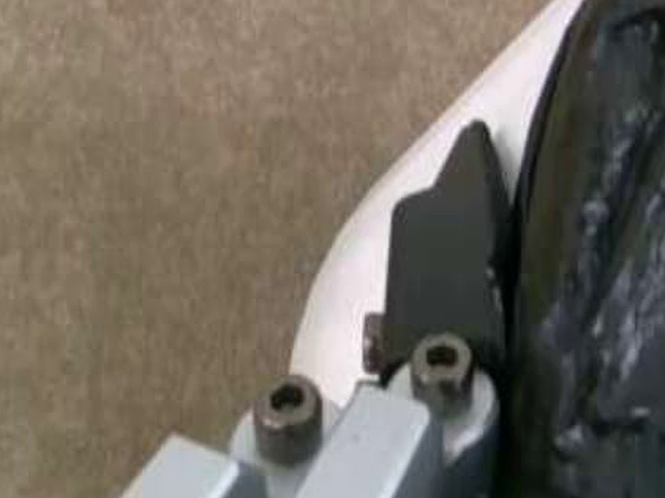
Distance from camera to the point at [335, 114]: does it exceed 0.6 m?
No
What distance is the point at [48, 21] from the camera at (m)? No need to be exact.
0.45 m
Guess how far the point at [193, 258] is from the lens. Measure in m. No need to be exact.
0.43 m
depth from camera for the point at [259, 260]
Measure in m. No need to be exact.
0.43 m
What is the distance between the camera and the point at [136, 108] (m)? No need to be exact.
0.44 m
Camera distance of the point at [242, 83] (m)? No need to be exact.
0.45 m
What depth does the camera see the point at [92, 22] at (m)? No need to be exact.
0.45 m
